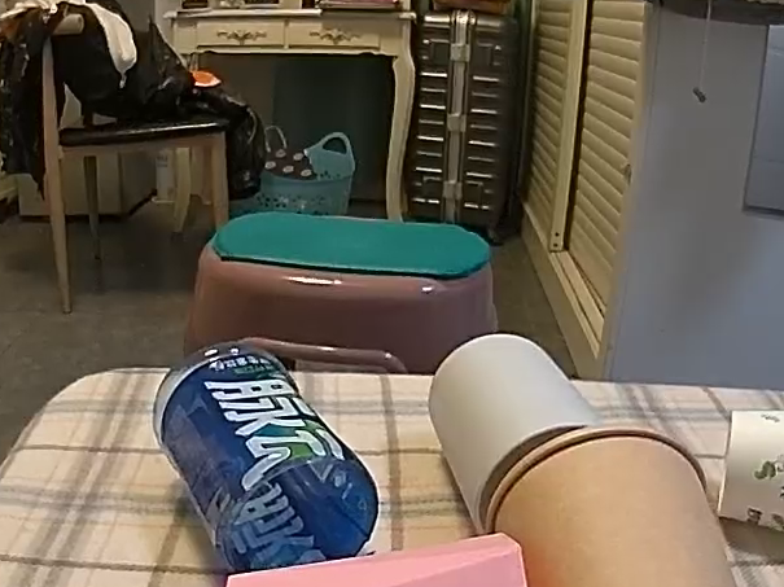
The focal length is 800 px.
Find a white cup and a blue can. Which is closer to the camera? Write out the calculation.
White cup: at (499, 391), depth ≈ 34.8 cm
Blue can: at (276, 486), depth ≈ 28.9 cm
Comparison: 28.9 < 34.8
Closer to the camera: blue can
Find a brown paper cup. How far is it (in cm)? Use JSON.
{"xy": [614, 526], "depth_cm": 24.9}
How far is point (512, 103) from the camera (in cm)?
227.2
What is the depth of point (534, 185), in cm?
240.0
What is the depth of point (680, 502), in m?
0.260
